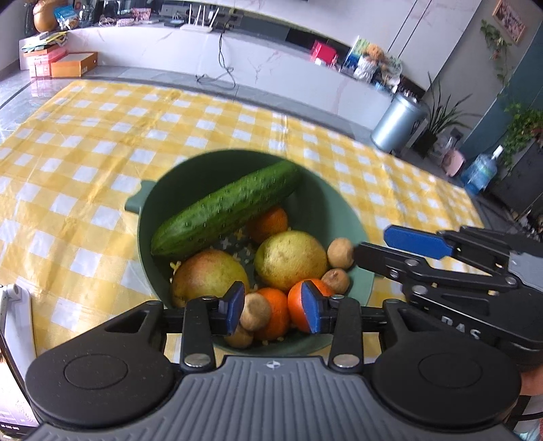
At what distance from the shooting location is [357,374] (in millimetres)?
55

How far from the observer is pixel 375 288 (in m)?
0.303

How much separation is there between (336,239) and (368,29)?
1862 mm

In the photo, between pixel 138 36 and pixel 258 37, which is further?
pixel 258 37

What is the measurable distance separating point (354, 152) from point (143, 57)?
5.158 ft

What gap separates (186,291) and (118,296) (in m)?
0.084

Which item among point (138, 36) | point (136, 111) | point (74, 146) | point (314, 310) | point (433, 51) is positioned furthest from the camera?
point (433, 51)

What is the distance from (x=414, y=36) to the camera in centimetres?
126.3

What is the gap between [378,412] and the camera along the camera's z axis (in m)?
0.041

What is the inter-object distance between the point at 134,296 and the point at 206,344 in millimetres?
173

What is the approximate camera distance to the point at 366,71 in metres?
1.459

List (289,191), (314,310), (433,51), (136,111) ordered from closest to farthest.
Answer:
(314,310), (289,191), (136,111), (433,51)

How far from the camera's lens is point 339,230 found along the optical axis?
26.0 centimetres

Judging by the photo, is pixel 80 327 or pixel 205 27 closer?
pixel 80 327

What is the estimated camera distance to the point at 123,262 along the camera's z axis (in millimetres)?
217

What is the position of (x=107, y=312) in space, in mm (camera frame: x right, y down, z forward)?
(-149, 77, 184)

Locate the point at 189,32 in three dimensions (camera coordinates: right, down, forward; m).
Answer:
(-0.505, -1.187, 1.148)

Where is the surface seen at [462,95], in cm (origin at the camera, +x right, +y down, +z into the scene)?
(169.5, -117.2, 155.8)

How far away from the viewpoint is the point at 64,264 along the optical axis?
190 millimetres

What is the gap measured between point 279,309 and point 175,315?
11.4 centimetres

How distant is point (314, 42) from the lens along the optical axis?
4.764 feet

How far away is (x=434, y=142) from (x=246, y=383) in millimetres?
2312

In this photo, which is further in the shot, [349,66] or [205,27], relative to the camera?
[349,66]
